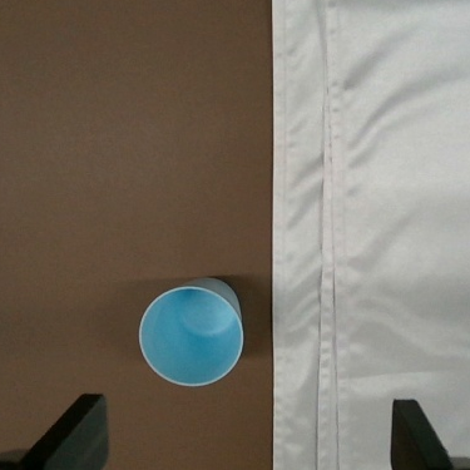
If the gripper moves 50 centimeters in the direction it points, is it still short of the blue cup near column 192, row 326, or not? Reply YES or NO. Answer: NO
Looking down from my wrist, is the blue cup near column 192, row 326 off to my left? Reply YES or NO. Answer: YES
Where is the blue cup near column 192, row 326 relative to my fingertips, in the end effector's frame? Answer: 7.0 centimeters left, 4.3 centimeters down and 27.3 centimeters forward
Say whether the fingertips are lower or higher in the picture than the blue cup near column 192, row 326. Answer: lower
